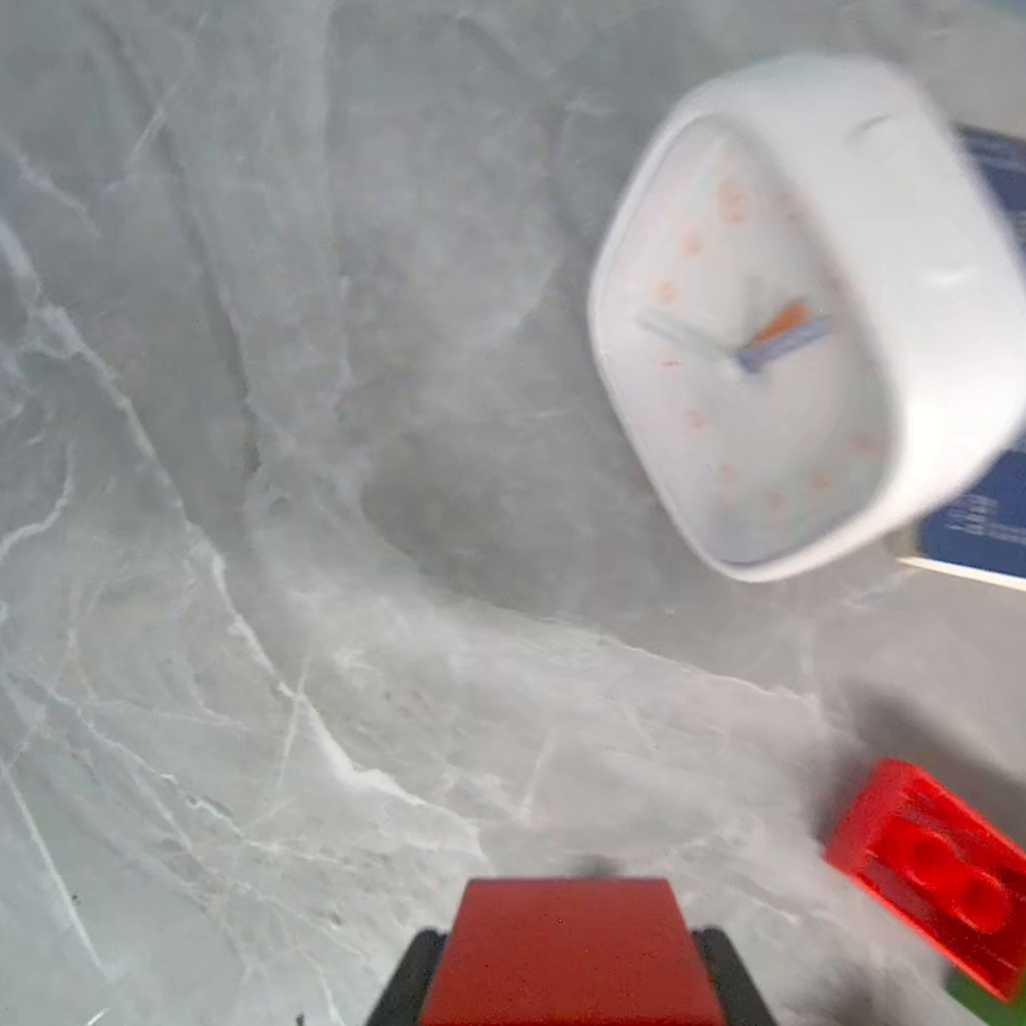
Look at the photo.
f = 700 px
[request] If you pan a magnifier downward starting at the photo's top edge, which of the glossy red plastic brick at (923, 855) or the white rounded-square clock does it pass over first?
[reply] The white rounded-square clock
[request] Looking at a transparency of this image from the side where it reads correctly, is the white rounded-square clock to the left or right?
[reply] Right
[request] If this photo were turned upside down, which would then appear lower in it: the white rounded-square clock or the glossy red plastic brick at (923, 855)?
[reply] The white rounded-square clock
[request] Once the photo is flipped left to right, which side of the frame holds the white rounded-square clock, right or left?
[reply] Left
